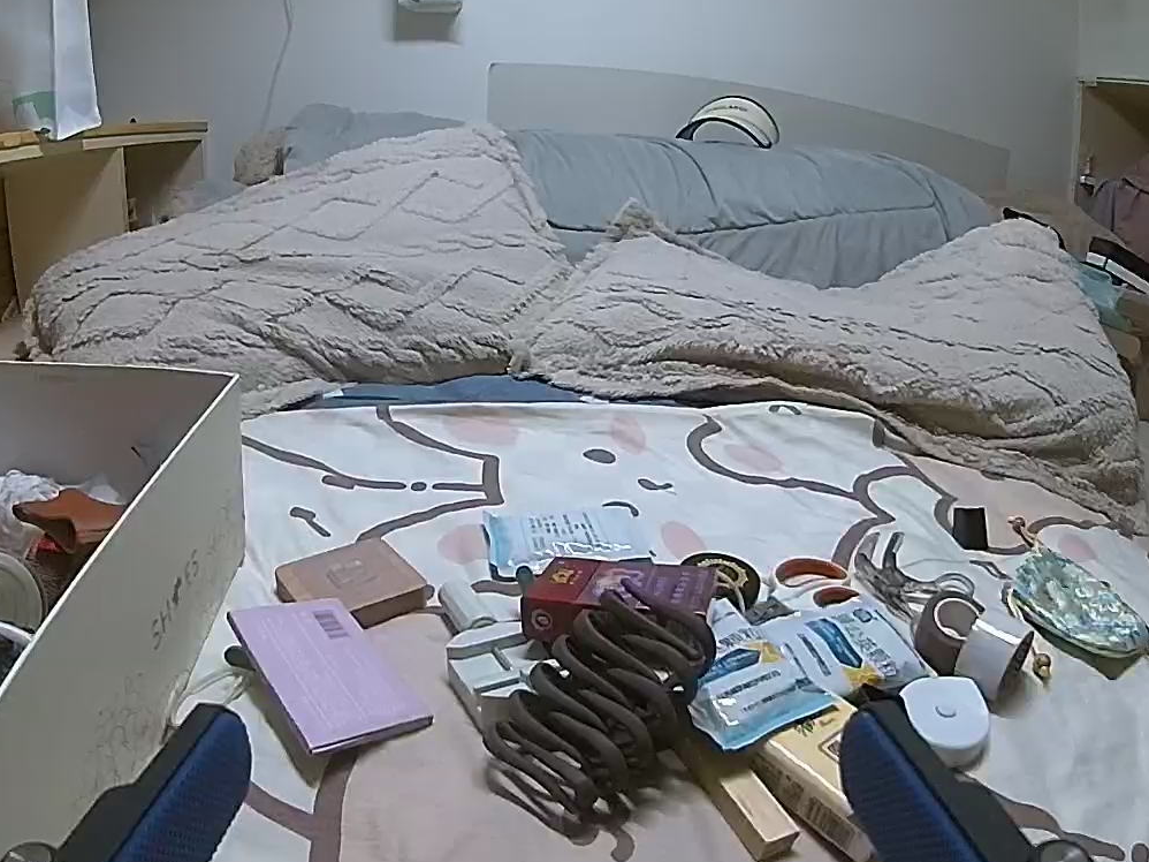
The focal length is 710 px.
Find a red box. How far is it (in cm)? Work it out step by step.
Position in the image: (561, 589)
Endpoints: (521, 605), (715, 573)
Apparent span = sqrt((715 - 521)^2 + (605 - 573)^2) = 197 px
True span ≈ 9.8 cm
Depth = focal length * true span / apparent span = 710 * 9.8 / 197 = 35.3 cm
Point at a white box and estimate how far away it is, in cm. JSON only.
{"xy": [82, 708], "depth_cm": 20.1}
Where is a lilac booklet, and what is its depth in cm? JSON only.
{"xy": [318, 662], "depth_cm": 31.5}
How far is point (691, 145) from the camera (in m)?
0.985
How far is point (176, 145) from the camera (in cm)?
112.5
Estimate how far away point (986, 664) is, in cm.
30.5
